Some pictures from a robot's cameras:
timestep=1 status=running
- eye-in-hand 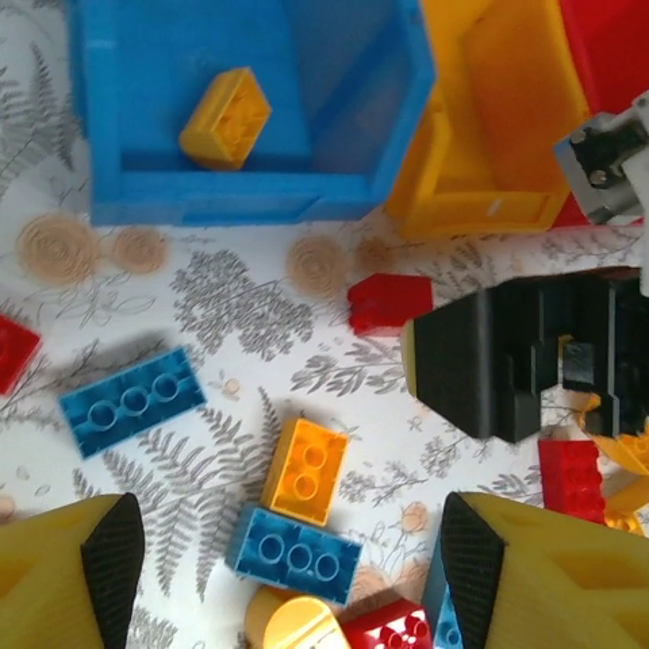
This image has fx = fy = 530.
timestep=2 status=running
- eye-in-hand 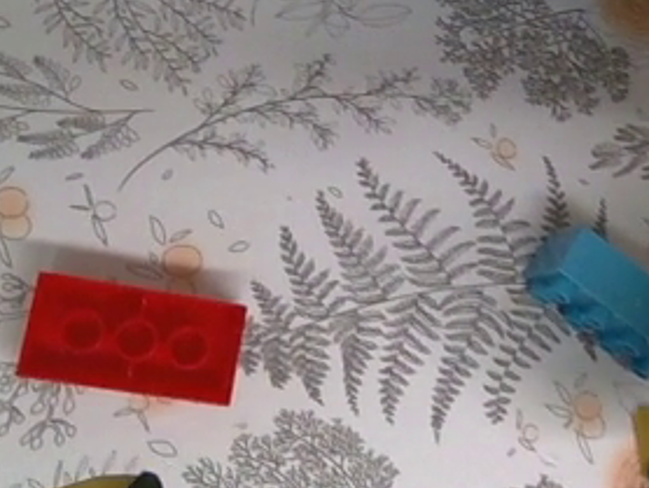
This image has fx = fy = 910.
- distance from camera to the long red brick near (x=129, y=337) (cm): 27.9
